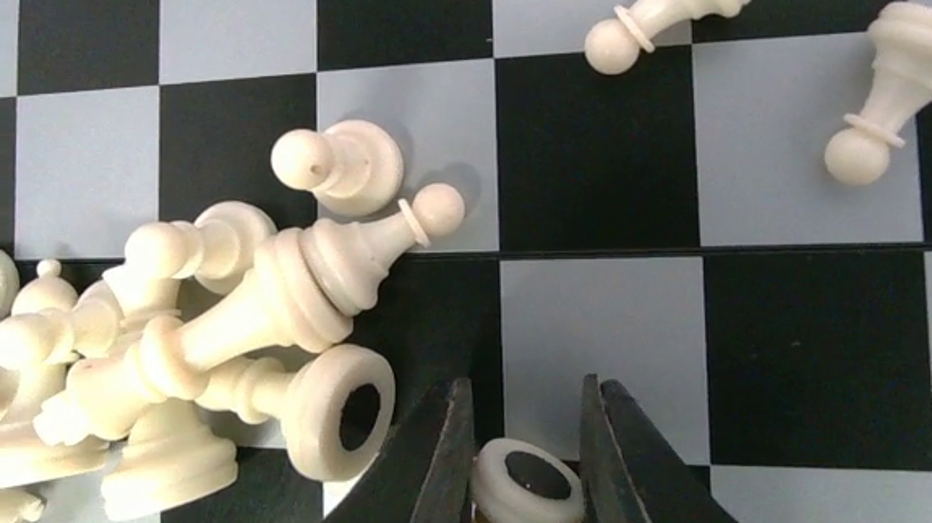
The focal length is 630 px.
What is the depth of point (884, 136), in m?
0.087
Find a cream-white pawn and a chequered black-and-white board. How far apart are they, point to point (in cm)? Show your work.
Cream-white pawn: pixel (347, 165), depth ≈ 9.5 cm
Chequered black-and-white board: pixel (827, 340), depth ≈ 9.3 cm
Difference in the image plane ≈ 7.6 cm
Depth difference = 9.5 - 9.3 = 0.2 cm
Total distance = √(difference in the image plane² + depth difference²) = √(7.6² + 0.2²) = 7.6 cm
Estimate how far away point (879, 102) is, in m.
0.087
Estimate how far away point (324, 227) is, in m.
0.094
